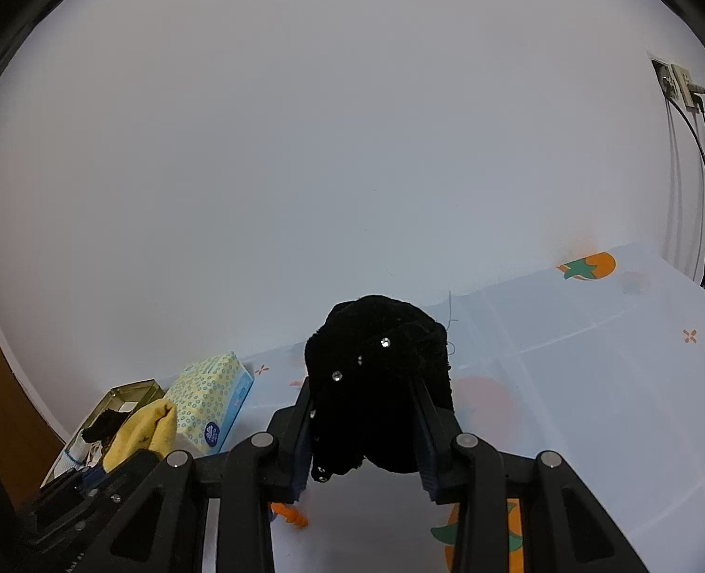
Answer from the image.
Operator: closer one? the spot at (391,519) / the spot at (518,463)
Robot: the spot at (518,463)
Operator: The spot at (180,276) is how far from the camera? Write numbers in words.
Robot: three hundred sixty-three millimetres
Operator: Estimate the distance between the camera and the spot at (340,536). Write numbers in words.
Robot: one hundred thirty-two millimetres
